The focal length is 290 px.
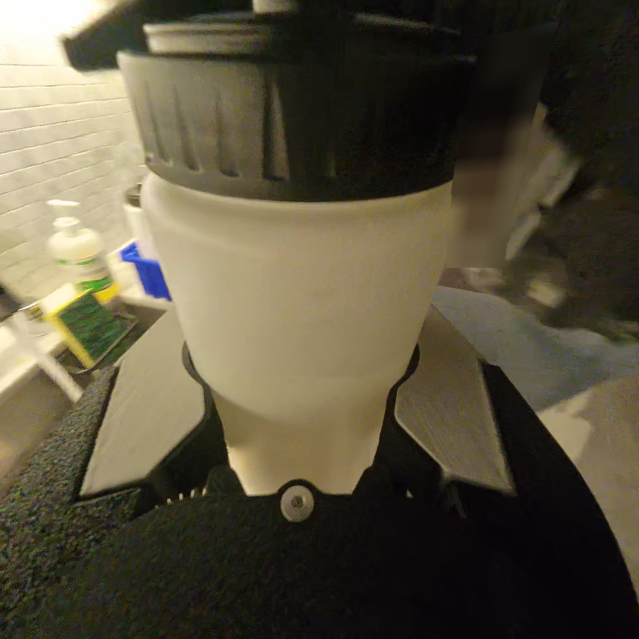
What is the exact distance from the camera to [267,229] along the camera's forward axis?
0.153 feet

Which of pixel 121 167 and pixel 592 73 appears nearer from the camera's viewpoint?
pixel 592 73

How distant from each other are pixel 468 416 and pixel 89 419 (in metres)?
0.092

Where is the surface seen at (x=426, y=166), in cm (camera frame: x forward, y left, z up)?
(4.7, -1.7, 2.5)

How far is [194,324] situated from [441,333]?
0.262 feet

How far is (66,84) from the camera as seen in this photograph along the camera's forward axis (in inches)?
21.10

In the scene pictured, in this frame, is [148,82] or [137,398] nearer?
[148,82]

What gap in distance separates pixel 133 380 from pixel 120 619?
53 mm

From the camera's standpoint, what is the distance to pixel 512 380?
1.963 ft

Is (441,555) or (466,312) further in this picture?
(466,312)

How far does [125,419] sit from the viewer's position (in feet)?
0.228

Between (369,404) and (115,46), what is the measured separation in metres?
0.104

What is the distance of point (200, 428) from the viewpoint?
0.222 feet

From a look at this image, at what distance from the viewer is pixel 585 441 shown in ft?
0.979

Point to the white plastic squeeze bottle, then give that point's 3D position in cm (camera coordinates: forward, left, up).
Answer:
(296, 288), at (5.1, 0.4, 0.6)

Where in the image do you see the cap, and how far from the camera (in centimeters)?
(292, 119), 3.9 centimeters

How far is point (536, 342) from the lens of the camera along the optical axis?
2.118 feet

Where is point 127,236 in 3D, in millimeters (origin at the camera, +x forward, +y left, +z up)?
(769, 524, 227)

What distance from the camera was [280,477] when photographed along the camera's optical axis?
94mm
